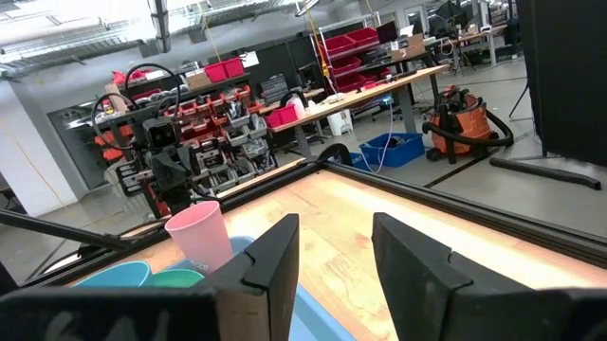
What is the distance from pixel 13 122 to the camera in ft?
13.74

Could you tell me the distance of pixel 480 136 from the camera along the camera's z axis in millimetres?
2432

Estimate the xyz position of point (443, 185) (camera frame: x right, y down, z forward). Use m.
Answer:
(1.010, 0.097, 2.231)

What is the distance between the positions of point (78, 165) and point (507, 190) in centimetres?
571.9

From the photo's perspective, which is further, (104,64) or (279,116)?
(104,64)

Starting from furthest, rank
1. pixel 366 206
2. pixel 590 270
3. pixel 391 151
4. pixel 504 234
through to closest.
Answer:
pixel 391 151 → pixel 366 206 → pixel 504 234 → pixel 590 270

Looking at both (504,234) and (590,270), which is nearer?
(590,270)

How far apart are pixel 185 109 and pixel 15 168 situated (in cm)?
378.1

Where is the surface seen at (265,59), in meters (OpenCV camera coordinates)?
(-0.506, -1.433, 3.888)

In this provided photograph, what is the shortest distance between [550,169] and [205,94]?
2.39 metres

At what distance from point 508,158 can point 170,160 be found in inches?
96.16

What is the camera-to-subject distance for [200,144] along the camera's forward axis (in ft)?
7.45

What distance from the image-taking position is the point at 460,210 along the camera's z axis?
1.429 ft

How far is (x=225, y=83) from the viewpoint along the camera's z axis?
2.26m

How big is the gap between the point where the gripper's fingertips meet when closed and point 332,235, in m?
0.39

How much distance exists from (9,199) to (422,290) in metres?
6.01

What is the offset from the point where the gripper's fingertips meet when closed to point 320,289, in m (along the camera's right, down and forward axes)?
(0.009, 0.130, 0.277)

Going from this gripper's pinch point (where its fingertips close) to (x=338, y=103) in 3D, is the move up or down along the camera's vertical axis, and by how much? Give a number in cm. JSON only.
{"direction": "up", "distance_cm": 58.1}

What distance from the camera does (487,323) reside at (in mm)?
49

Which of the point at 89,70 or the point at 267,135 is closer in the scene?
the point at 267,135

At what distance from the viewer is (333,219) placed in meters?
0.54

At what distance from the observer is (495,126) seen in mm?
2712

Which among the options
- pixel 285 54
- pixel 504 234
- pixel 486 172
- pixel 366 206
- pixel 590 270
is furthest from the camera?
pixel 285 54

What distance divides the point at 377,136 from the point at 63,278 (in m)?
3.14

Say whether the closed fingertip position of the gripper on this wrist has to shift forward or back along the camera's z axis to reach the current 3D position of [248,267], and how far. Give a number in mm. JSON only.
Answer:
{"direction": "back", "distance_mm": 43}

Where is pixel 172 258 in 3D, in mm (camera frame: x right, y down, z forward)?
(-264, 172, 608)

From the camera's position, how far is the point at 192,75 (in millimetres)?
2197
